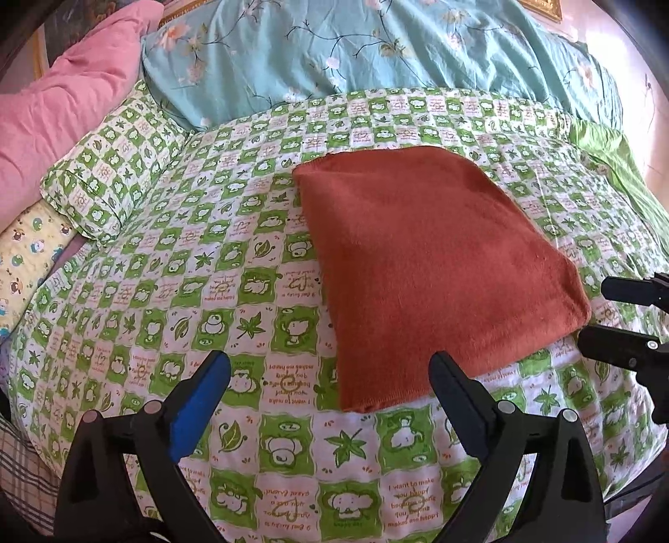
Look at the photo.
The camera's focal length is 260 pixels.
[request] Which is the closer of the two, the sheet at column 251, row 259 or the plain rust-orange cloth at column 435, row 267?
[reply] The plain rust-orange cloth.
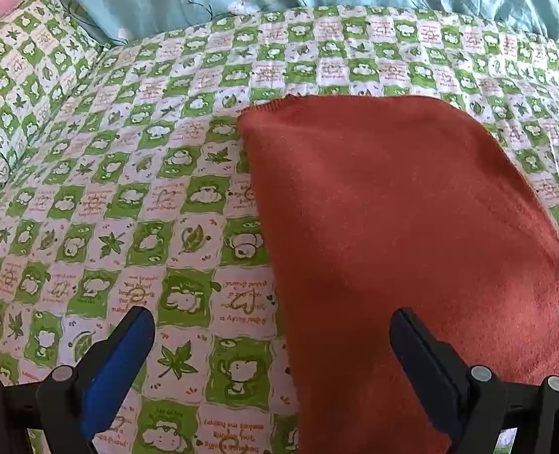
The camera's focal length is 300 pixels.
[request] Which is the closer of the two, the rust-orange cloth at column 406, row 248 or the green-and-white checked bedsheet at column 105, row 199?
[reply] The rust-orange cloth.
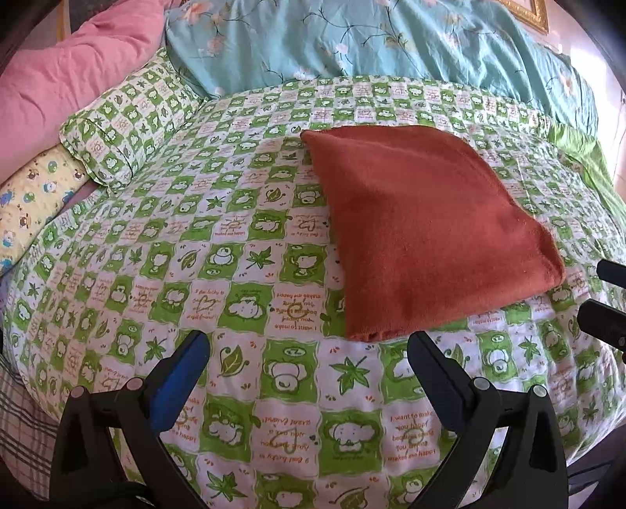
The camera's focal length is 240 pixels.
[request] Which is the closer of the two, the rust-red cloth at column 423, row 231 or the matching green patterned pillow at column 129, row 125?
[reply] The rust-red cloth.
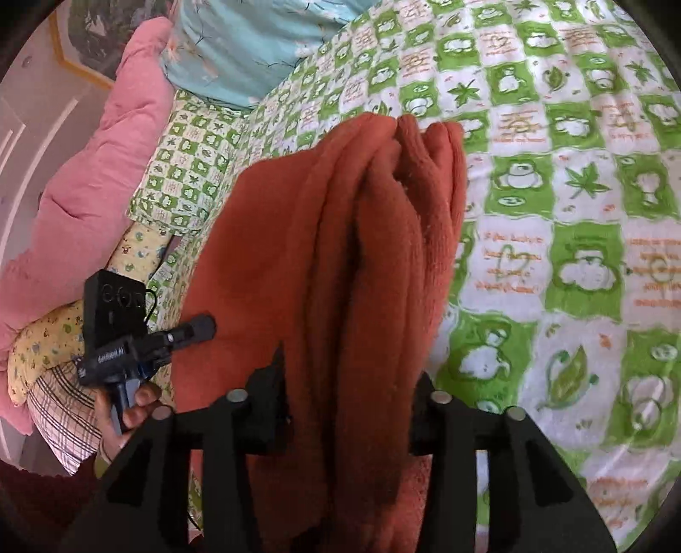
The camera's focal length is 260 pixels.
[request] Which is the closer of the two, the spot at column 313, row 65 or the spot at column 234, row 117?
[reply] The spot at column 313, row 65.
